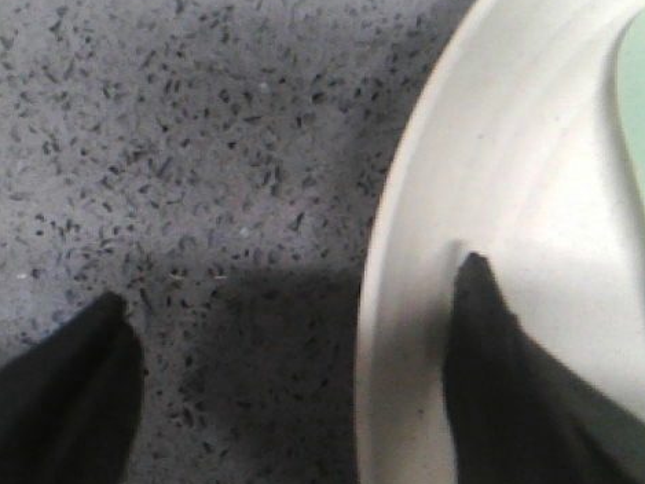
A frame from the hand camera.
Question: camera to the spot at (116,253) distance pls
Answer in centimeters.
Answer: About 13.8 cm from the camera.

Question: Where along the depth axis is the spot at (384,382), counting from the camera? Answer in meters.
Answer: About 0.124 m.

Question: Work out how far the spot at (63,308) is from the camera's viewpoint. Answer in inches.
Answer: 5.4 in from the camera.

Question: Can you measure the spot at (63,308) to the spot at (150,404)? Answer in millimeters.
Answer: I get 26 mm.

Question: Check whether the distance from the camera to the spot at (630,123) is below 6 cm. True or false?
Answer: False.

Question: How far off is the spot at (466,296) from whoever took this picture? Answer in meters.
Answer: It's roughly 0.116 m from the lens.

